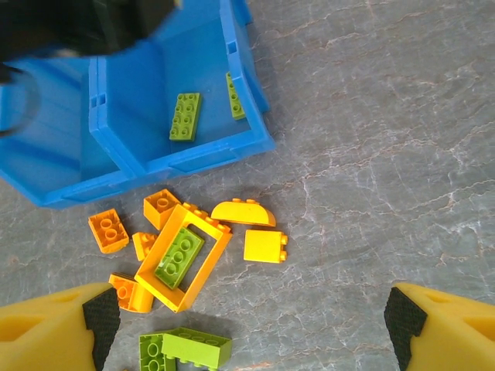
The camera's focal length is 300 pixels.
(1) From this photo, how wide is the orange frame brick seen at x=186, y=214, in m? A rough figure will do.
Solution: ~0.07 m.
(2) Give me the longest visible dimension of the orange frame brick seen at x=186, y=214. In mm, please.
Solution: ~102 mm.
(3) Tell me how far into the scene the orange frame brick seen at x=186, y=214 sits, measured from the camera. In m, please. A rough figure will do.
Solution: ~0.34 m.
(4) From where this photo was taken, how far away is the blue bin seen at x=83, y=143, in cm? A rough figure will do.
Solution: ~45 cm.
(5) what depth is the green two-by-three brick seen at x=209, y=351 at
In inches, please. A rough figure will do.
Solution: ~11 in.
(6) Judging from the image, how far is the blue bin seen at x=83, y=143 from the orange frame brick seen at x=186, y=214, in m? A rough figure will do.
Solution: ~0.23 m.
